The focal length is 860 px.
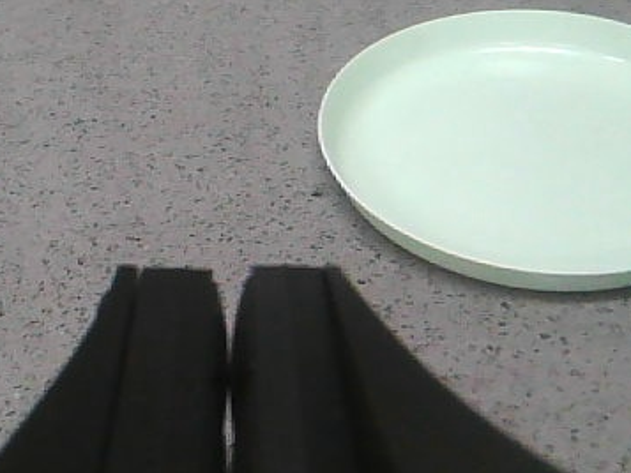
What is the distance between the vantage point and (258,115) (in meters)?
0.430

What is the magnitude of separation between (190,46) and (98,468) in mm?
428

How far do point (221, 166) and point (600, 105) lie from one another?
0.178 m

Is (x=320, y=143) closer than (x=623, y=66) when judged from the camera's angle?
Yes

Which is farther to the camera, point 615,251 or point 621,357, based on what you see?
point 615,251

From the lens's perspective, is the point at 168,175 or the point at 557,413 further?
the point at 168,175

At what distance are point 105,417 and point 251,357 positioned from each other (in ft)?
0.066

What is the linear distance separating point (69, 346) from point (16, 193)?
0.101 meters

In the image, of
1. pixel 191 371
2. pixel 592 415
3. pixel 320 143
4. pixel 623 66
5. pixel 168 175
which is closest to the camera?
pixel 191 371

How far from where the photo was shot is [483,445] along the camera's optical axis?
3.13 inches

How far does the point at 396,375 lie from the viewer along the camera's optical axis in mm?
90

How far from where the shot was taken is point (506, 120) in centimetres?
41.0

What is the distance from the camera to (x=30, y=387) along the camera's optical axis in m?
0.317

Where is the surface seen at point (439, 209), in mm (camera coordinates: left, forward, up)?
(-51, 370, 12)

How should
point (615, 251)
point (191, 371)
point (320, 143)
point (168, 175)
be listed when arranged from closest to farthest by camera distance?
point (191, 371), point (615, 251), point (320, 143), point (168, 175)

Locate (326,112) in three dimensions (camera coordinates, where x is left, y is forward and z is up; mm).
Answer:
(-5, 396, 57)

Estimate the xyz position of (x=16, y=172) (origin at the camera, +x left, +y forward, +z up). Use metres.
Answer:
(0.144, 0.407, 0.030)

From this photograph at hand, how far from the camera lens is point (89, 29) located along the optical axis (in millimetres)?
503

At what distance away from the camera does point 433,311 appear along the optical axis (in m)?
0.334

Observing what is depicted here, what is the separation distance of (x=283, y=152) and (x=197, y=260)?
0.253 feet

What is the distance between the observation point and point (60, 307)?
0.343 metres

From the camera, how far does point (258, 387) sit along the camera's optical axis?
9.4cm

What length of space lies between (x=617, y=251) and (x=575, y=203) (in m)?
0.029
